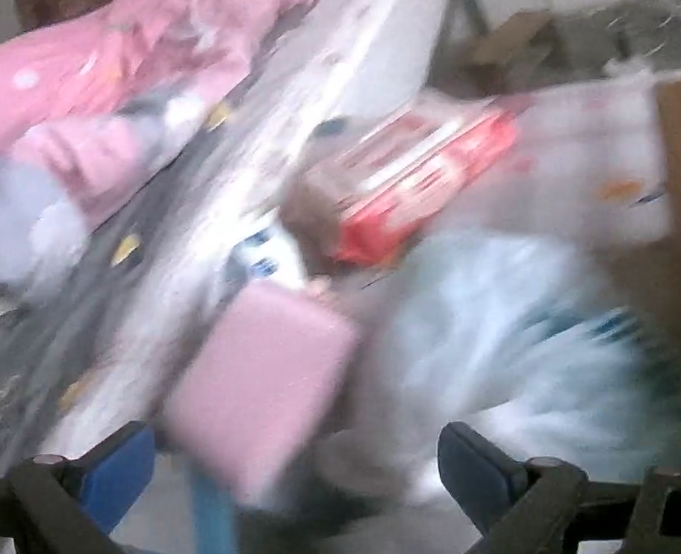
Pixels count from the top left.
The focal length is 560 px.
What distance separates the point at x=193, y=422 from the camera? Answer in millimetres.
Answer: approximately 285 millimetres
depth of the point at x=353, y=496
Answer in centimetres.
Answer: approximately 26.2 centimetres
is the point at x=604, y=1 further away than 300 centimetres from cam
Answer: nope
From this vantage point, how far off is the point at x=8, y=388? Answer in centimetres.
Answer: approximately 55.2 centimetres
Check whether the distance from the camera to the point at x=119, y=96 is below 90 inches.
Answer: yep
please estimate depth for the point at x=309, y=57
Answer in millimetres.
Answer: approximately 791 millimetres
